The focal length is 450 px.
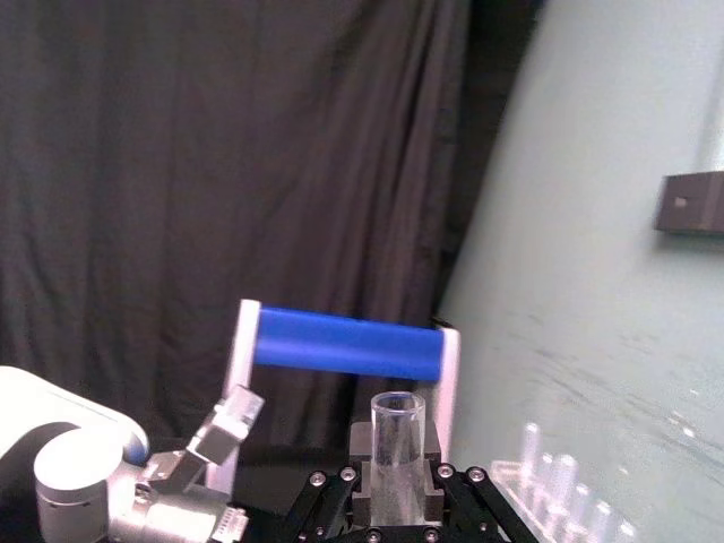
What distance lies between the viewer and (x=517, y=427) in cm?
101.3

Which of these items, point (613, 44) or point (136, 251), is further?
point (136, 251)

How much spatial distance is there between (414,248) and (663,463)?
547mm

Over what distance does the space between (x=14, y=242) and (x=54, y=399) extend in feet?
3.335

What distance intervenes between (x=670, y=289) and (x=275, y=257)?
0.874m

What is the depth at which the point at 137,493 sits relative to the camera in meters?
0.346

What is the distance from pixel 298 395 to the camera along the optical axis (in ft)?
3.595

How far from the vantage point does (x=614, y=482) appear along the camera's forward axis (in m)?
0.742

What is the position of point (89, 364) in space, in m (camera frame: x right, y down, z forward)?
(-0.749, 0.234, 1.197)

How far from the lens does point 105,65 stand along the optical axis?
44.72 inches

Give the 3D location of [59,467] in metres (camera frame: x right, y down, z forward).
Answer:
(-0.239, 0.147, 0.343)

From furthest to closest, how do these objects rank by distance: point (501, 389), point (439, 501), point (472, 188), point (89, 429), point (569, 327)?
point (472, 188)
point (501, 389)
point (569, 327)
point (89, 429)
point (439, 501)

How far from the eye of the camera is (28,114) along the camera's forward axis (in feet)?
3.737

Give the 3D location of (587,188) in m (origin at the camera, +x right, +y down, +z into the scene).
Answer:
(0.459, -0.188, 0.919)

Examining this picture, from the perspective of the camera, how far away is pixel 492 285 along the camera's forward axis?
47.87 inches

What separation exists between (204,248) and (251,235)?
0.427ft

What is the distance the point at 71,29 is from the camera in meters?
1.127

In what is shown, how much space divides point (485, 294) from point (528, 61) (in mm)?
647

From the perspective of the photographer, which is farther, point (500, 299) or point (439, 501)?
point (500, 299)

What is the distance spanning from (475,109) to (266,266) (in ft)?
2.254

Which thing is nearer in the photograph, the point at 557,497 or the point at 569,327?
the point at 557,497

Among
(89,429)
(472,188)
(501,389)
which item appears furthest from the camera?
(472,188)

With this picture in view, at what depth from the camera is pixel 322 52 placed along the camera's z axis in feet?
3.756
